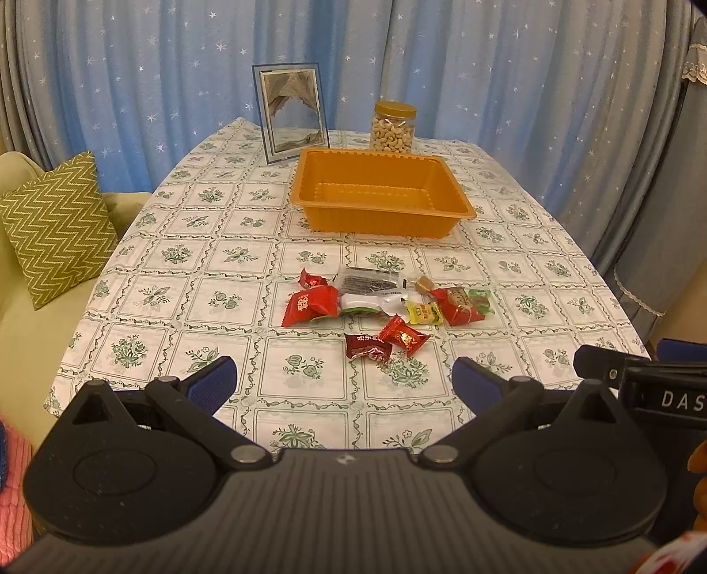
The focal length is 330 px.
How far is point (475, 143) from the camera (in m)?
0.944
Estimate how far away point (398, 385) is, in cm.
30.9
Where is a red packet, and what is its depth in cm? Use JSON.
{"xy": [396, 334], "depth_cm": 34.2}
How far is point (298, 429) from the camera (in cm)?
26.8
